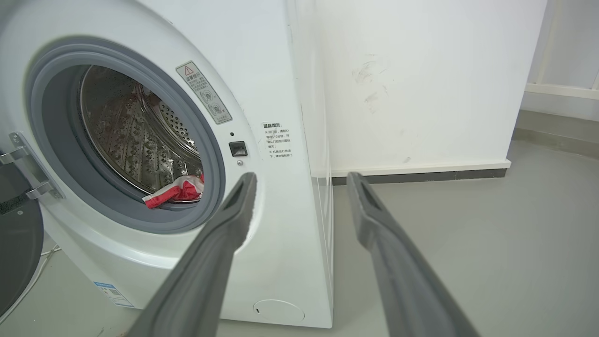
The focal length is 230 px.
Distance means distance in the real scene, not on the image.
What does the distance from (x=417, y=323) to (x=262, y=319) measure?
60.0 cm

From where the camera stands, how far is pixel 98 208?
1.455 feet

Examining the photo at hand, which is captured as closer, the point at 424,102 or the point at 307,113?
the point at 307,113

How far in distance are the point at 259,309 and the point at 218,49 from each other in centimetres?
52.2

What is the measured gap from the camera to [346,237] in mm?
775

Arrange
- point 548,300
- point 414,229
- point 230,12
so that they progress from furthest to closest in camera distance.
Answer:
1. point 414,229
2. point 548,300
3. point 230,12

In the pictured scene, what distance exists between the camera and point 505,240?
0.658 m

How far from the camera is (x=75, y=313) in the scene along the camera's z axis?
0.667 meters

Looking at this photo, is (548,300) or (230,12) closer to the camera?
(230,12)

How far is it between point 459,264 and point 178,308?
78.3cm

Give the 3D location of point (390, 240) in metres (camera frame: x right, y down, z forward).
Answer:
(0.030, 0.025, 0.074)

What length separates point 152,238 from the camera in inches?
18.41

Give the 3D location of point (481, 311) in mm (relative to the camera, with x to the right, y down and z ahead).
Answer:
(431, 344, 513)

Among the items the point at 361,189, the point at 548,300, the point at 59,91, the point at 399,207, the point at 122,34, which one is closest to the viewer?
the point at 361,189

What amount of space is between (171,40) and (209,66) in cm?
5.0

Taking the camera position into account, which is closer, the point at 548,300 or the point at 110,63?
the point at 110,63

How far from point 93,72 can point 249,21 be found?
1.276ft

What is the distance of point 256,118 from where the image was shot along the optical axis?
278 mm

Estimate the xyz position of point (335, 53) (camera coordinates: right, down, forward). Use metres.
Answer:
(0.126, -0.374, 0.769)

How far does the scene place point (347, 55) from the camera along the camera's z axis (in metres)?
0.769

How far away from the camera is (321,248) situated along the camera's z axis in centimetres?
38.9

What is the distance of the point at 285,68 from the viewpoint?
0.804 feet

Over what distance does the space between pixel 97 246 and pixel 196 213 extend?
0.927 feet
